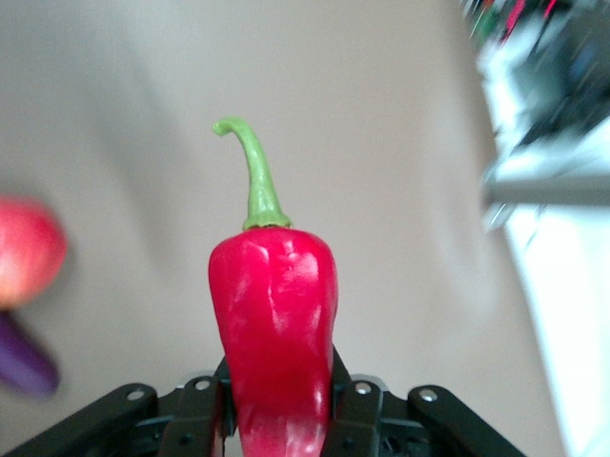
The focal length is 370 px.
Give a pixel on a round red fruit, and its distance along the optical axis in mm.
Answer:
(27, 260), 271 mm

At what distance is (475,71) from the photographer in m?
0.445

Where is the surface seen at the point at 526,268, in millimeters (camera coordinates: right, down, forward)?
(284, 46, 476)

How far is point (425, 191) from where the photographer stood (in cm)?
43.9

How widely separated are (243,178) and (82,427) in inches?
11.84

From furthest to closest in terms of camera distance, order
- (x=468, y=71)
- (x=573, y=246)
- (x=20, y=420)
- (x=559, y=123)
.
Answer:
(x=573, y=246) → (x=468, y=71) → (x=559, y=123) → (x=20, y=420)

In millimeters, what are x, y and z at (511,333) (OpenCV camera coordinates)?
(276, 138, 498)

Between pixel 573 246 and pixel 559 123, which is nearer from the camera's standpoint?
pixel 559 123

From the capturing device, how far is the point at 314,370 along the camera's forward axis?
0.112 m

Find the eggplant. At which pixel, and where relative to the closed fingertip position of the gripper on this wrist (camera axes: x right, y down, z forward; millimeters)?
[24,361], offset (-230, 47, 146)

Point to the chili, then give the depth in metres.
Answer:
(274, 333), 0.108 metres

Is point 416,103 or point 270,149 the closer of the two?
point 270,149

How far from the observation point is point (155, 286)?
36.1 cm

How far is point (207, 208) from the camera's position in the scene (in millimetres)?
369

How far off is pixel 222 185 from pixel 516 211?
36.4cm

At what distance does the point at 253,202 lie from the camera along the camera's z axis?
0.129m

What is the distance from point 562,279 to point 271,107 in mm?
441

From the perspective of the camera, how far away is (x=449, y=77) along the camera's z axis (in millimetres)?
434

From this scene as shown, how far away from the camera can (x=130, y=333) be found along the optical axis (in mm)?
358

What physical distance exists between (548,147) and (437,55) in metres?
0.161
